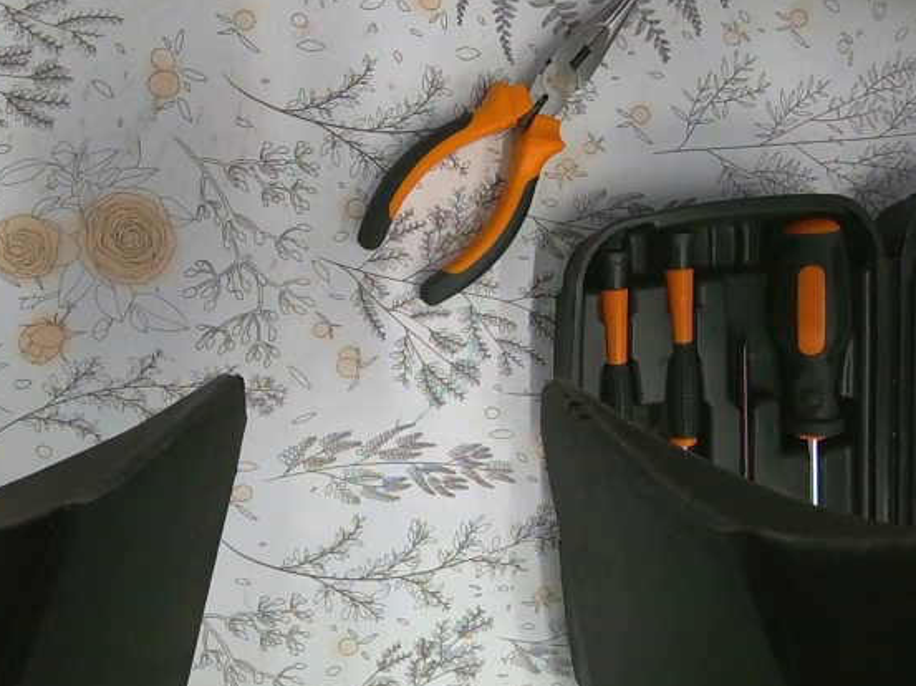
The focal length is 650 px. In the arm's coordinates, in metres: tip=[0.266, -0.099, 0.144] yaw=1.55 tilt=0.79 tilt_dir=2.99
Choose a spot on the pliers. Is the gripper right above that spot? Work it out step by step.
Pliers: at (529, 110)
Going straight down, the gripper lands at: (356, 322)
Offset right in the picture ≈ 0.071 m
Offset up in the picture ≈ 0.089 m
Picture right, in the arm's axes = (cos(yaw), sin(yaw)) = (cos(1.55), sin(1.55)) = (0.021, 1.000)
Picture up, in the arm's axes = (-sin(yaw), cos(yaw)) = (-1.000, 0.021)
Move = offset right * picture right + offset up * picture up = 0.071 * (0.021, 1.000) + 0.089 * (-1.000, 0.021) = (-0.088, 0.073) m
New position = tip + move = (0.266, -0.099) + (-0.088, 0.073) = (0.178, -0.026) m
Distance to move = sqrt((-0.088)^2 + 0.073^2) = 0.114 m
Lined up (within 0.02 m)? 0.114 >= 0.02, so no
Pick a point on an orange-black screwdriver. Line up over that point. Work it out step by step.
Orange-black screwdriver: at (809, 295)
Going straight down, the gripper lands at: (356, 322)
Offset right in the picture ≈ 0.190 m
Offset up in the picture ≈ 0.013 m
Picture right, in the arm's axes = (cos(yaw), sin(yaw)) = (cos(1.55), sin(1.55)) = (0.021, 1.000)
Picture up, in the arm's axes = (-sin(yaw), cos(yaw)) = (-1.000, 0.021)
Move = offset right * picture right + offset up * picture up = 0.190 * (0.021, 1.000) + 0.013 * (-1.000, 0.021) = (-0.009, 0.190) m
New position = tip + move = (0.266, -0.099) + (-0.009, 0.190) = (0.257, 0.091) m
Distance to move = sqrt((-0.009)^2 + 0.190^2) = 0.190 m
Lined up to begin with (within 0.02 m)? 0.190 >= 0.02, so no
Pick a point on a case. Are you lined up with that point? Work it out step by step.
Case: at (878, 461)
Going straight down, the gripper lands at: (356, 322)
Offset right in the picture ≈ 0.235 m
Offset up in the picture ≈ -0.063 m
Picture right, in the arm's axes = (cos(yaw), sin(yaw)) = (cos(1.55), sin(1.55)) = (0.021, 1.000)
Picture up, in the arm's axes = (-sin(yaw), cos(yaw)) = (-1.000, 0.021)
Move = offset right * picture right + offset up * picture up = 0.235 * (0.021, 1.000) + (-0.063) * (-1.000, 0.021) = (0.068, 0.234) m
New position = tip + move = (0.266, -0.099) + (0.068, 0.234) = (0.334, 0.135) m
Distance to move = sqrt(0.068^2 + 0.234^2) = 0.244 m
Lined up (within 0.02 m)? 0.244 >= 0.02, so no
